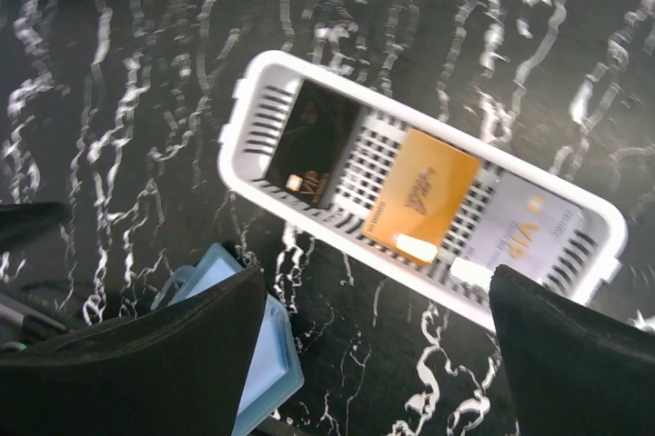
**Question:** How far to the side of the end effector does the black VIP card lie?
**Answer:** 0.053 meters to the left.

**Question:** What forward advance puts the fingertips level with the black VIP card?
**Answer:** Approx. 0.152 meters.

